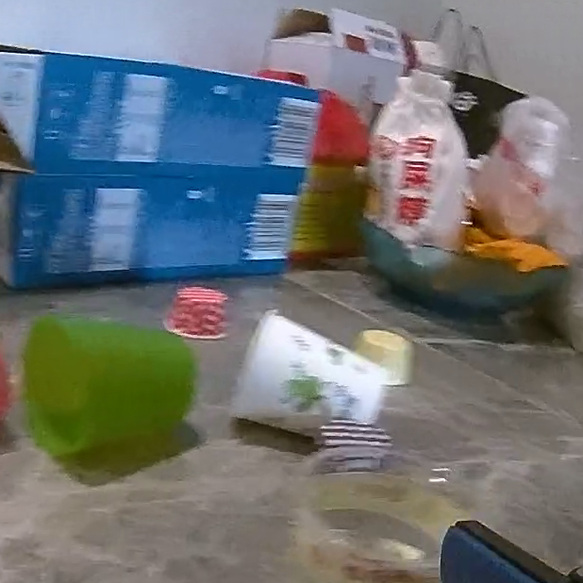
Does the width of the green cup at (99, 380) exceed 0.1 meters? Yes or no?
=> no
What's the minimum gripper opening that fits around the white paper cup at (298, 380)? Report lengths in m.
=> 0.056
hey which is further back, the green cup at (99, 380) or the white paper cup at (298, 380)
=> white paper cup
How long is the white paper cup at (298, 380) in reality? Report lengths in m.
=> 0.082
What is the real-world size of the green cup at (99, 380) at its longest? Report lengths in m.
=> 0.095
